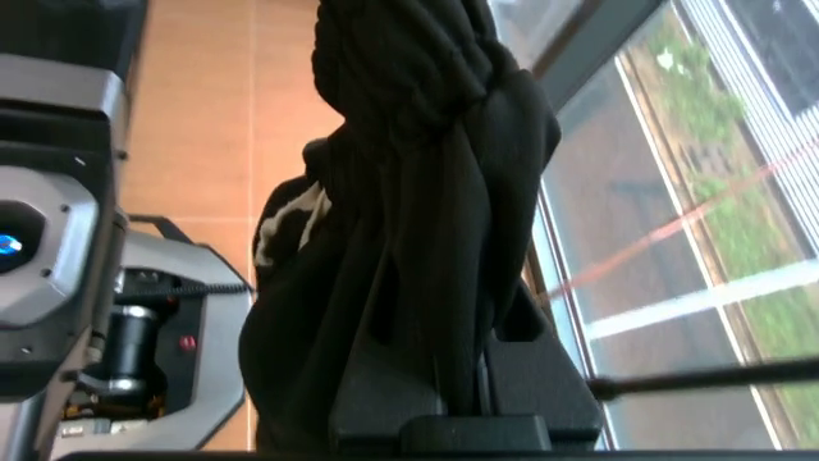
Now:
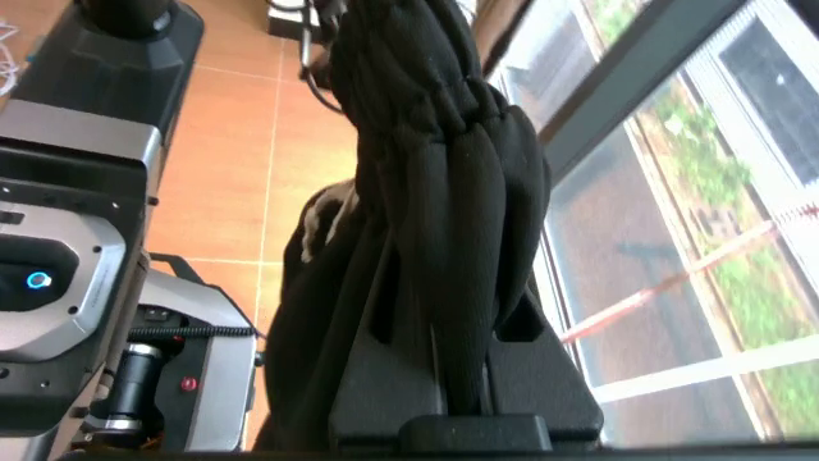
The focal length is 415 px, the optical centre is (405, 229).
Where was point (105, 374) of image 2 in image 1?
[94, 337]
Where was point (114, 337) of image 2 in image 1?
[98, 300]
